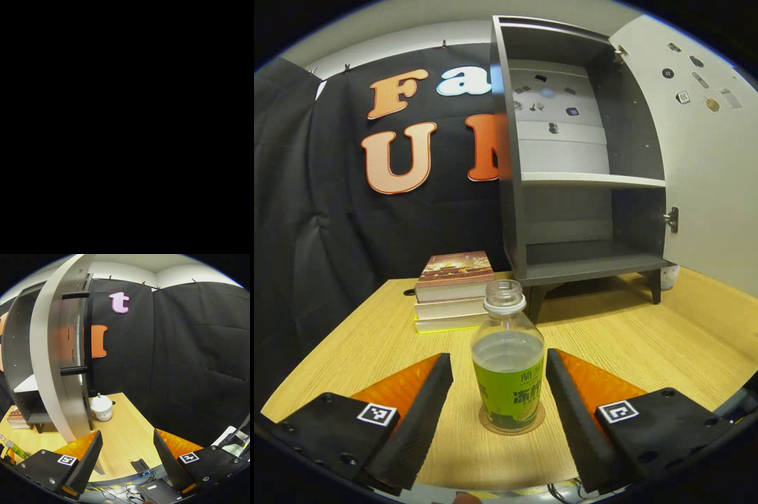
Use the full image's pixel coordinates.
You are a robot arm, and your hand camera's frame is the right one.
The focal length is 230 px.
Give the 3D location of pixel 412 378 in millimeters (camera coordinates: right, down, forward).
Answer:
(-52, 82, 100)

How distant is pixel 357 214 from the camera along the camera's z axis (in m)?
0.782

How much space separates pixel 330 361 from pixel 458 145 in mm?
856

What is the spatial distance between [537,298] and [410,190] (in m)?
0.649

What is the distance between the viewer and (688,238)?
35.1 centimetres

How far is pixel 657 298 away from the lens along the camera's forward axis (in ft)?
1.557

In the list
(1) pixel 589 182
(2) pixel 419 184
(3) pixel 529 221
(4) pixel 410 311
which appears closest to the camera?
(1) pixel 589 182

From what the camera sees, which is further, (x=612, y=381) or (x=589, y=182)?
(x=589, y=182)

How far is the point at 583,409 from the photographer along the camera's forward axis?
7.1 cm

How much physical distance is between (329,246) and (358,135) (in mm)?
567

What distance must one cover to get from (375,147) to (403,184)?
0.247 metres

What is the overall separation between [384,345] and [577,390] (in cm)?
45.2

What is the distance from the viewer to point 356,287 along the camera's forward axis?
853 mm

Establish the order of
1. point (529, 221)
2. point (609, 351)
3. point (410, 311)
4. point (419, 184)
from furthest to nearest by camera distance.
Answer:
1. point (419, 184)
2. point (529, 221)
3. point (410, 311)
4. point (609, 351)

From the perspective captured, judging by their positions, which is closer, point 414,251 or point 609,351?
point 609,351

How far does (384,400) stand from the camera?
0.072 metres

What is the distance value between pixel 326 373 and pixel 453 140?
0.894 metres

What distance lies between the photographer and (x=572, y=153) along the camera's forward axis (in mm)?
629

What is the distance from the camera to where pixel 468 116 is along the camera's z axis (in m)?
0.712

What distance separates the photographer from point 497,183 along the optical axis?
77.7 centimetres

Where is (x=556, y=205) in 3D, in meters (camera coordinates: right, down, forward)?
(0.153, -0.156, 0.646)

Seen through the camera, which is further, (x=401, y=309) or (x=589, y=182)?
(x=401, y=309)

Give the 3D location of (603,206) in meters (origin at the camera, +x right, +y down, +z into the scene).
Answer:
(0.315, -0.165, 0.660)
